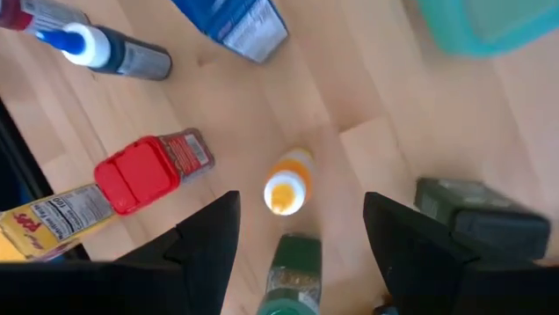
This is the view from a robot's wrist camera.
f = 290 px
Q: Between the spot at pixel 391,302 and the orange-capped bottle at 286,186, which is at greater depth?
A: the spot at pixel 391,302
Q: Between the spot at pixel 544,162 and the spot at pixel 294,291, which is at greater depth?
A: the spot at pixel 544,162
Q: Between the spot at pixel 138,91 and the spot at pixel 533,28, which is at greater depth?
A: the spot at pixel 138,91
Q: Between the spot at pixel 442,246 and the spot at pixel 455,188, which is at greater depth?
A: the spot at pixel 455,188
